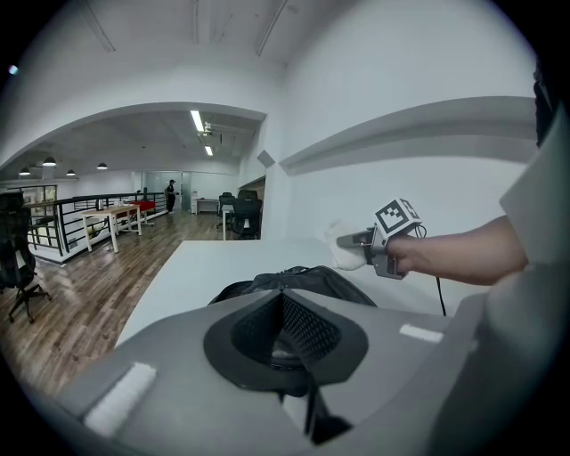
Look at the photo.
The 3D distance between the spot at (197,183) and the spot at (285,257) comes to 5.64 meters.
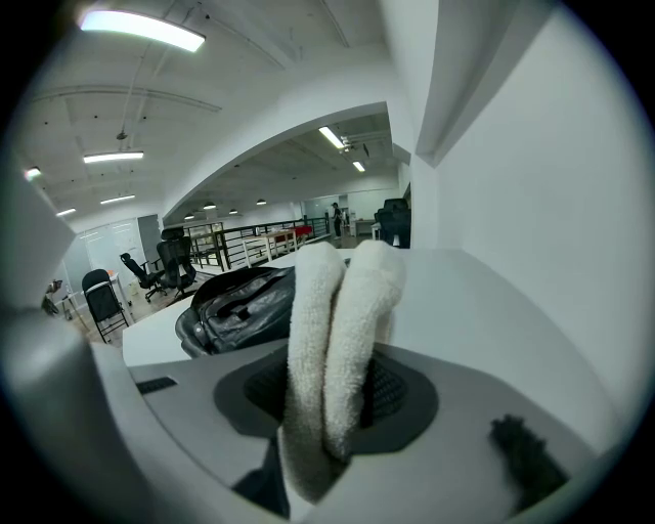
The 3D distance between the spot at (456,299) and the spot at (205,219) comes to 7.34 meters.
